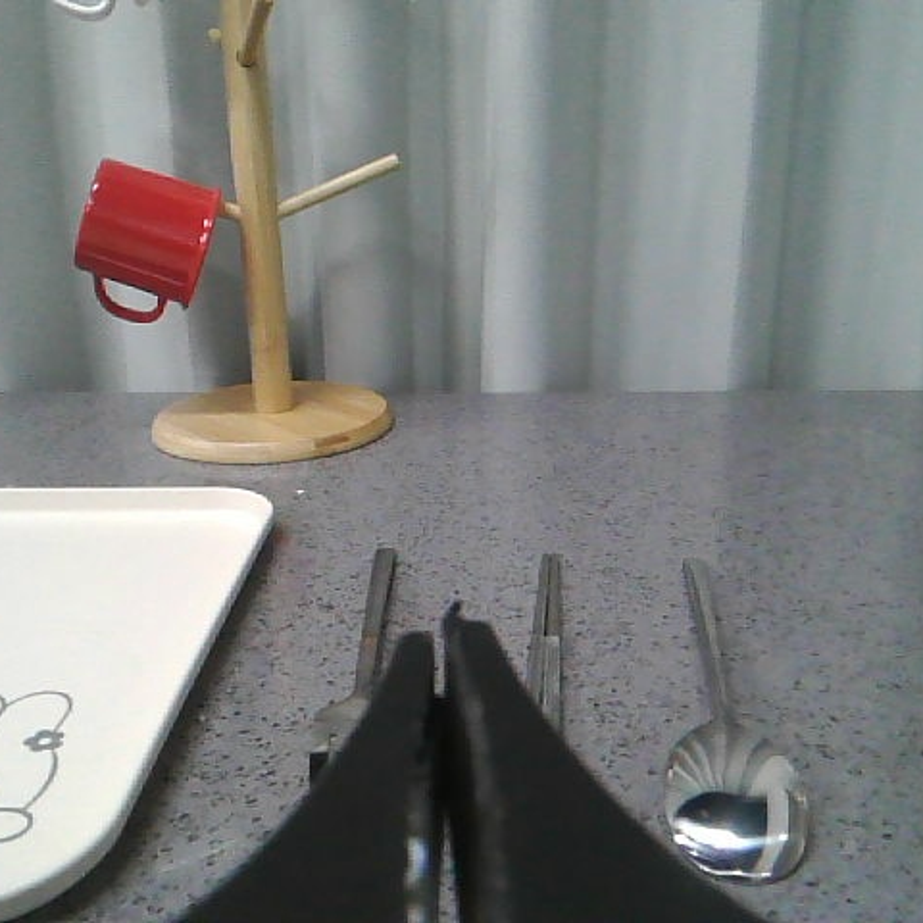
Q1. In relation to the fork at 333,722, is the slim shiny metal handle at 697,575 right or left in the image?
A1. right

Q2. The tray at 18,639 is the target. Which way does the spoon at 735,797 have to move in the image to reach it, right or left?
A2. left

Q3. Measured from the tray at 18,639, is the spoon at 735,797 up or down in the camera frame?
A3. down

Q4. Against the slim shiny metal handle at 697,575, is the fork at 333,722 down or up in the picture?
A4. down

